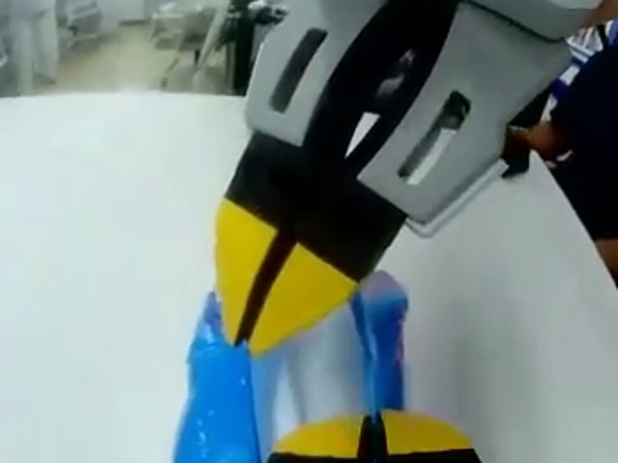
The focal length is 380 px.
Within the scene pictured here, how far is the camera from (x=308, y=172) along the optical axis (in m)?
0.099

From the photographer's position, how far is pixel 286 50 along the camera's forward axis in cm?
9.9

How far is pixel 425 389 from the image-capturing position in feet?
0.633

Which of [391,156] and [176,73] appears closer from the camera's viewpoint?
[391,156]

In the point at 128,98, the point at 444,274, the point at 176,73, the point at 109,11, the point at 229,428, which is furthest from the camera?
the point at 109,11

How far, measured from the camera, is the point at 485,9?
0.250ft

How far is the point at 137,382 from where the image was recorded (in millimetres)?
182

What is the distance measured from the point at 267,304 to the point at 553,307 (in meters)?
0.247

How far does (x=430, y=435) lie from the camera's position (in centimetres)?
8.4

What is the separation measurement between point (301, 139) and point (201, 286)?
0.166 metres

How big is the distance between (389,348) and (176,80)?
2.698 meters

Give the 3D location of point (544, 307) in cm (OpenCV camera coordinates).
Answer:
(17.9, 5.9, 24.3)

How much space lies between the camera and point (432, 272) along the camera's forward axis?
263mm

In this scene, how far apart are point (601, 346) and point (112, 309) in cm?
35.2

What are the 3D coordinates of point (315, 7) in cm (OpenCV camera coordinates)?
(-0.1, -6.4, 9.4)

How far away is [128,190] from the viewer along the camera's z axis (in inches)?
11.97

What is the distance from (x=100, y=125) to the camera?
15.46 inches

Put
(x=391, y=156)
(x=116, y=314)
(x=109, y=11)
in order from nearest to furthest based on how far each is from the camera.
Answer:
1. (x=391, y=156)
2. (x=116, y=314)
3. (x=109, y=11)

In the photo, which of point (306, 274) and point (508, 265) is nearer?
point (306, 274)

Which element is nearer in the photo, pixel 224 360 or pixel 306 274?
pixel 306 274

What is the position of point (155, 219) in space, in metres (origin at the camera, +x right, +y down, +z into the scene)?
(-0.123, -0.011, 0.280)

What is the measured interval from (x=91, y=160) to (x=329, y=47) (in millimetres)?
337

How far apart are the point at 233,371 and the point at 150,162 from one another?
0.274 metres
